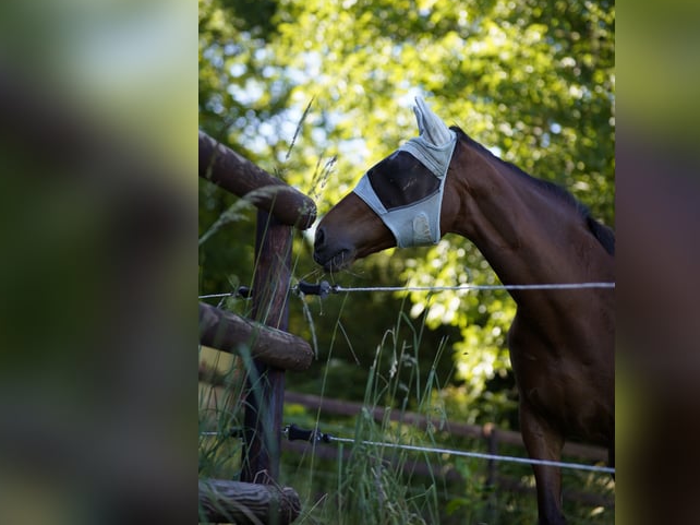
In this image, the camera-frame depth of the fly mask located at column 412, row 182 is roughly 4.53 m.
